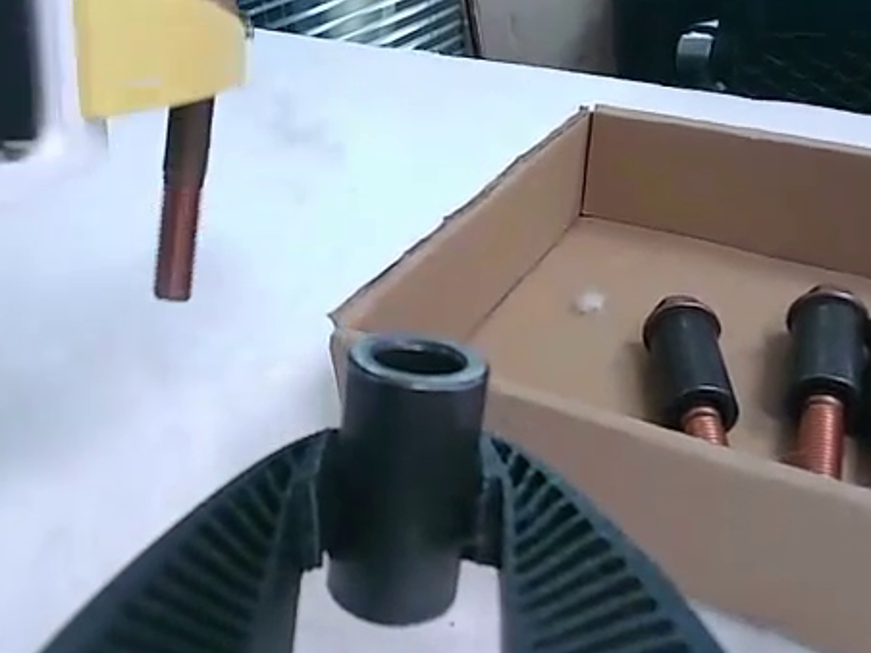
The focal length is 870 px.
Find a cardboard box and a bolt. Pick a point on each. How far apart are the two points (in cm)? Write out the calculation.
Cardboard box: at (636, 208), depth ≈ 30.2 cm
Bolt: at (681, 328), depth ≈ 23.0 cm
Gap across the image ≈ 4.2 cm
Depth gap = 30.2 - 23.0 = 7.2 cm
Distance = √(gap across the image² + depth gap²) = √(4.2² + 7.2²) = 8.3 cm
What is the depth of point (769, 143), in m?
0.264
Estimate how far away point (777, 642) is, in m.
0.177
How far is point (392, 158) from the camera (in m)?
0.399
